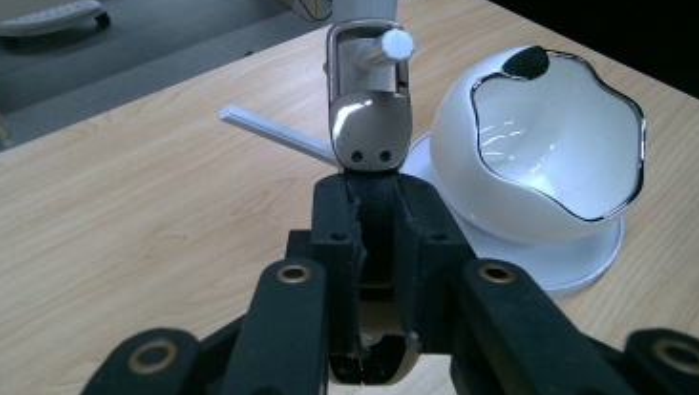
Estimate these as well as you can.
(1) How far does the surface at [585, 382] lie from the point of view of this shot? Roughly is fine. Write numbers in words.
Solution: fifty-two millimetres
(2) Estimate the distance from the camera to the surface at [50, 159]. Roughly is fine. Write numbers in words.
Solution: three hundred fifty-six millimetres
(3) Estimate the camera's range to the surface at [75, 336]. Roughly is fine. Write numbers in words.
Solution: two hundred sixty millimetres
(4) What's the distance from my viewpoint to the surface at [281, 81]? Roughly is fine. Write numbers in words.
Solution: four hundred thirty-five millimetres
